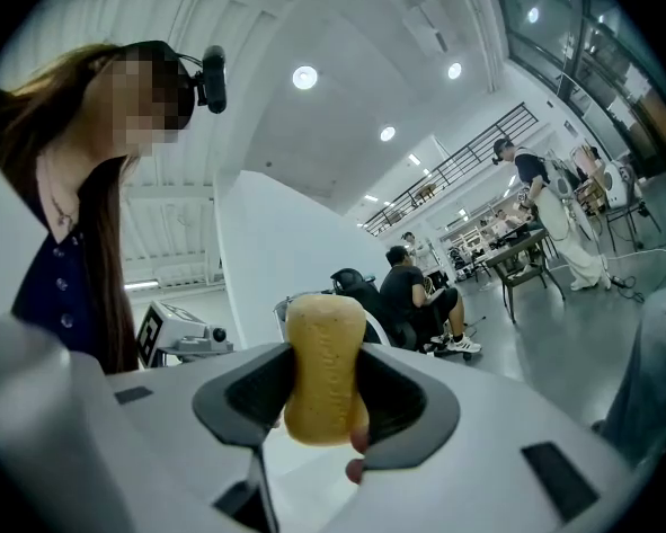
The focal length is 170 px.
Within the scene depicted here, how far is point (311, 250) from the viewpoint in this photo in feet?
7.920

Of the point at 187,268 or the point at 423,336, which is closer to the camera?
the point at 423,336

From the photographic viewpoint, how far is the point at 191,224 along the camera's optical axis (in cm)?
201.7

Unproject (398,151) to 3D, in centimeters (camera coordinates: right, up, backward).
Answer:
(239.1, 416.5, -525.7)

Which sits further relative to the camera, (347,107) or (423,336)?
(347,107)

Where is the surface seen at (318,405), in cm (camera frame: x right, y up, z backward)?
(-0.8, -7.8, -8.1)

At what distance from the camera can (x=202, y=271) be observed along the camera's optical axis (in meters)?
3.191

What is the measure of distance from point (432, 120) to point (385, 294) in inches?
258.05

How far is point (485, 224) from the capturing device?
4.096 meters

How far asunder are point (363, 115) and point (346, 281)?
5.247 meters

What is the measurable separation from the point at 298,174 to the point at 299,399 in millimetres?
6204

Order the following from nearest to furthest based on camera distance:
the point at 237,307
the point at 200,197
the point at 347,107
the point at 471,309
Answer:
the point at 237,307, the point at 200,197, the point at 471,309, the point at 347,107

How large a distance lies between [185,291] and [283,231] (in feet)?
10.318

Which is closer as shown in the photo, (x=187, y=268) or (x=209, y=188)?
(x=209, y=188)

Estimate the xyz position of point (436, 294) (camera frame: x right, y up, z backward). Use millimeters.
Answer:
(758, -208, -1130)

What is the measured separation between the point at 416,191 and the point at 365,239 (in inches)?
142.06

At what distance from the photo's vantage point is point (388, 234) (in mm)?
5839

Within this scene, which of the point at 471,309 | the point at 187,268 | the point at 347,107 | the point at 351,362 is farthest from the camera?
the point at 347,107

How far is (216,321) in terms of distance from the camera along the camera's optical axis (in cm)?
356.0

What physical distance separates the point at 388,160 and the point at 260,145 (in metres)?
4.362

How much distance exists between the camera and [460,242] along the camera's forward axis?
4637mm

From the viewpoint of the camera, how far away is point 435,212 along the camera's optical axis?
484.5cm

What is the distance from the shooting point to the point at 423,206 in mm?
4997
